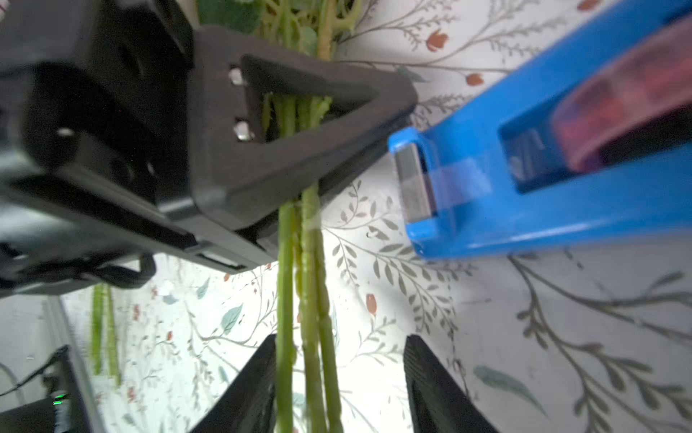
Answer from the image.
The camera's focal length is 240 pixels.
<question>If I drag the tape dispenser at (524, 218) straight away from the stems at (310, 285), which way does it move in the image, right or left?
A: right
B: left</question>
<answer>A</answer>
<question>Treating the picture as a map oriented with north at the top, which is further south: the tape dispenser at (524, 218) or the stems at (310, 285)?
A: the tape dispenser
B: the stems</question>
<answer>B</answer>
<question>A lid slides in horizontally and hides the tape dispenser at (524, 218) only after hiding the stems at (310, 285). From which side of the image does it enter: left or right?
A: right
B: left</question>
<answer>B</answer>
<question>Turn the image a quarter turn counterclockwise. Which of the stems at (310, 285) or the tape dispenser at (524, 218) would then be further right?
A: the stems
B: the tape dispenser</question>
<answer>A</answer>
